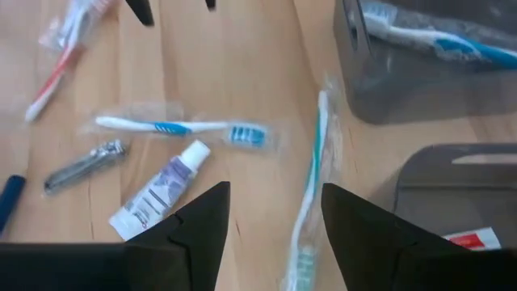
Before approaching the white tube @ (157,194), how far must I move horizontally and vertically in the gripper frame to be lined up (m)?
In the end effector's frame, pointing the fingers straight at the white tube @ (157,194) calls for a shift of 0.088 meters left and 0.051 meters down.
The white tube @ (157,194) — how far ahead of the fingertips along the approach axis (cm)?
Roughly 8.4 centimeters ahead of the tips.
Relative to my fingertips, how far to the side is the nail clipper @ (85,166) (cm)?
Roughly 16.0 centimeters left for the nail clipper @ (85,166).
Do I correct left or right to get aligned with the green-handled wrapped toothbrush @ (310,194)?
Hmm, right.
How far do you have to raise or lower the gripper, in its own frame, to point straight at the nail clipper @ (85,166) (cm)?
The up/down offset of the nail clipper @ (85,166) from the tool axis, in the gripper frame, is 3.9 centimeters down.
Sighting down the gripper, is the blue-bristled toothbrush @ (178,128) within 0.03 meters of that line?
No
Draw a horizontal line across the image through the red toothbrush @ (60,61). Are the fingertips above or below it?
In the image, the fingertips are below the red toothbrush @ (60,61).
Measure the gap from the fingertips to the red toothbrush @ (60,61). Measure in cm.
Distance is 28.5 centimeters.
